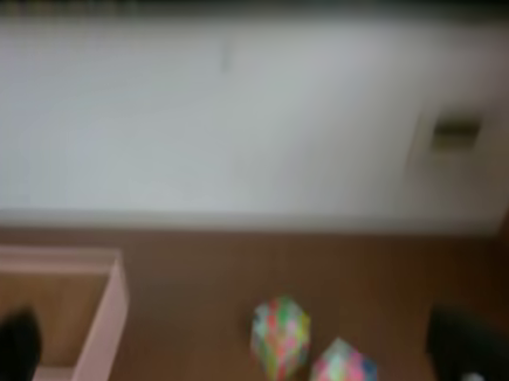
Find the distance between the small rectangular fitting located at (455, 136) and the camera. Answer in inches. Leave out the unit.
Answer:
28.0
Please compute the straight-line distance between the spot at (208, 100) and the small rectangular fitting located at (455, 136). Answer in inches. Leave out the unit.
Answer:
17.7
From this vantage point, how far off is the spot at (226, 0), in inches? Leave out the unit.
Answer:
22.4
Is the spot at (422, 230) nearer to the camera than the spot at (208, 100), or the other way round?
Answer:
spot at (208, 100)
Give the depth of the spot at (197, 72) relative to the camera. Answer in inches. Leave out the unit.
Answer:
24.6
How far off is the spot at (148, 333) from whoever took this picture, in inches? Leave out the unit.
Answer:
21.3
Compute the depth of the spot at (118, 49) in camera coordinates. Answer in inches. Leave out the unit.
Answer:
23.5
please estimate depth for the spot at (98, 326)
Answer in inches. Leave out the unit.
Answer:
17.1
